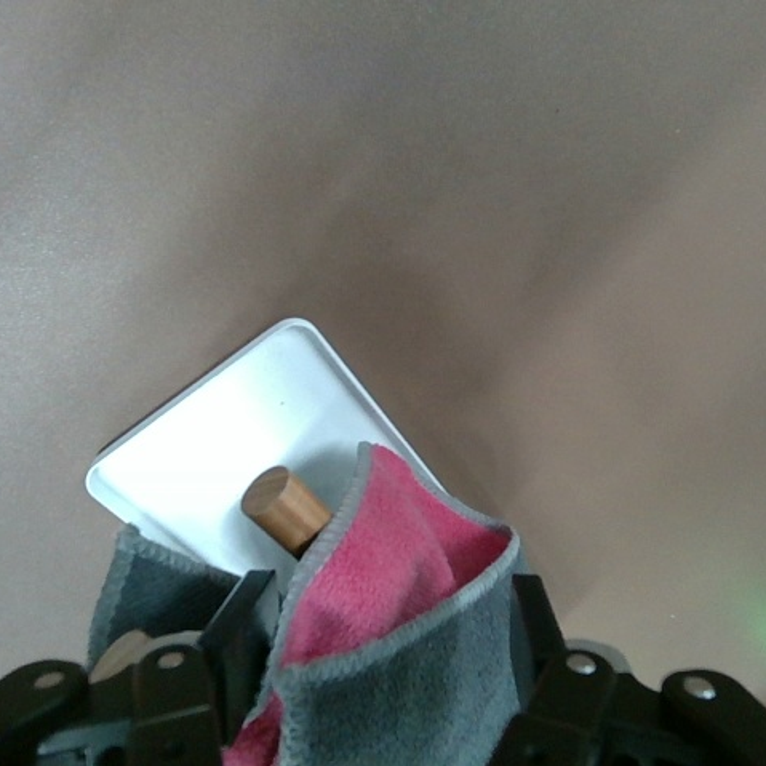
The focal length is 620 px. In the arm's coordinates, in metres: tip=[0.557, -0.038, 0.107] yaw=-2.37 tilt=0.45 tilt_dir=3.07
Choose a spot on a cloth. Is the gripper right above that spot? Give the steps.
Cloth: at (395, 594)
Going straight down, the gripper lands at: (393, 624)
Gap right in the picture: about 0.003 m
Gap up in the picture: about 0.004 m
Picture right, in the arm's axes = (cos(yaw), sin(yaw)) = (cos(-2.37), sin(-2.37)) = (-0.717, -0.697)
Picture up, in the arm's axes = (-sin(yaw), cos(yaw)) = (0.697, -0.717)
Move = gap right * picture right + gap up * picture up = 0.003 * (-0.717, -0.697) + 0.004 * (0.697, -0.717) = (0.001, -0.005) m
New position = tip + move = (0.557, -0.038) + (0.001, -0.005) = (0.558, -0.043) m
Length of the move = sqrt(0.001^2 + (-0.005)^2) = 0.005 m
Lined up (within 0.02 m)? 0.005 < 0.02, so yes
